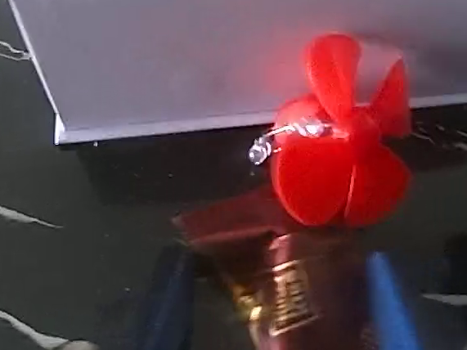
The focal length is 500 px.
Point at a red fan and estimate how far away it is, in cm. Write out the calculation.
Location: (332, 166)
Edge pixels: (339, 220), (342, 34)
Span in the image = √((342 − 339)² + (220 − 34)²) = 186 px
True span ≈ 4.6 cm
Depth = focal length × true span / span in the image = 500 × 4.6 / 186 = 12.4 cm
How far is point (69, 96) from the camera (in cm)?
12.6
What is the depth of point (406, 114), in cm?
13.1
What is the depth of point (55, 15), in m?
0.101
